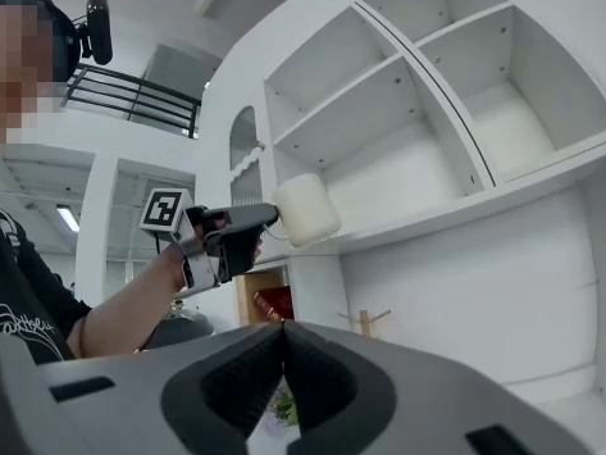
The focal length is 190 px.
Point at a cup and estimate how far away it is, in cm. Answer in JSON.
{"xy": [306, 206], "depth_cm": 28.3}
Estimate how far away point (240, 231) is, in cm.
29.1
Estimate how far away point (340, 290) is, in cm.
55.1
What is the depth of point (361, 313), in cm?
44.2
